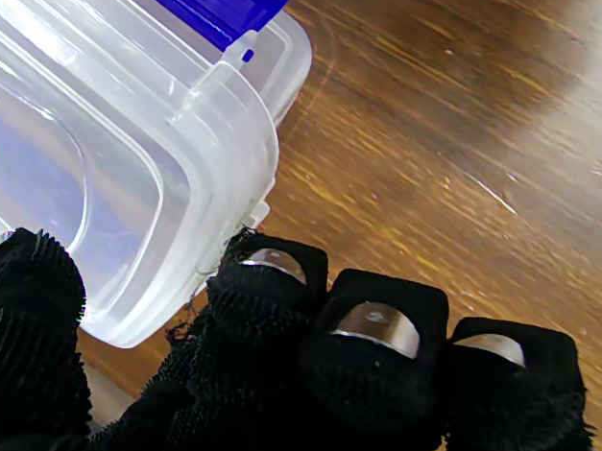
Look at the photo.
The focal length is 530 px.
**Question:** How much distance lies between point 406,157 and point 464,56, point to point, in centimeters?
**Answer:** 3.8 centimeters.

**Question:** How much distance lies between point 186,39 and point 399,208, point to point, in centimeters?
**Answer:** 10.5 centimeters.

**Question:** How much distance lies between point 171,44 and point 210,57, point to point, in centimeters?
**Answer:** 0.9 centimeters.

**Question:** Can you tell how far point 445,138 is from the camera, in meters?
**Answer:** 0.166 meters.

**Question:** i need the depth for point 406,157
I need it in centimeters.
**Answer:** 17.5 centimeters.

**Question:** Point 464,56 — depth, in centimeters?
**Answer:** 14.8 centimeters.

